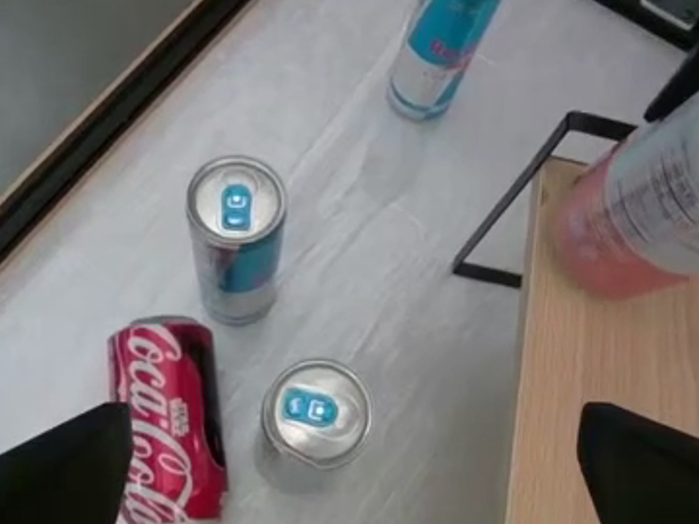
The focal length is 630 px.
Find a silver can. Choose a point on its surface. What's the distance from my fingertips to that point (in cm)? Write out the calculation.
Where the fingertips would meet: pixel (349, 428), depth ≈ 11.0 cm
Silver can: pixel (235, 195), depth ≈ 32.3 cm
Forward = object depth − fingertip depth = 32.3 − 11.0 = 21.3 cm
Right of the fingertips ≈ -3.8 cm
Down from the fingertips ≈ -8.3 cm
Distance = √(forward² + right² + down²) = √(21.3² + (-3.8)² + (-8.3)²) = 23.2 cm
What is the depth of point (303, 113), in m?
0.502
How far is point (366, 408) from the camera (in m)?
0.294
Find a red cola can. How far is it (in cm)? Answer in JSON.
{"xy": [162, 360], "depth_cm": 36.2}
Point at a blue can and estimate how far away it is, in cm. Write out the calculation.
Position in the image: (437, 24)
Edge pixels: (412, 18), (477, 48)
Size in pixels = √((477 − 412)² + (48 − 18)²) = 72 px
Real size ≈ 5.0 cm
Depth = focal length × real size ÷ size in pixels = 630 × 5.0 ÷ 72 = 43.8 cm
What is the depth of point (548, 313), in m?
0.301
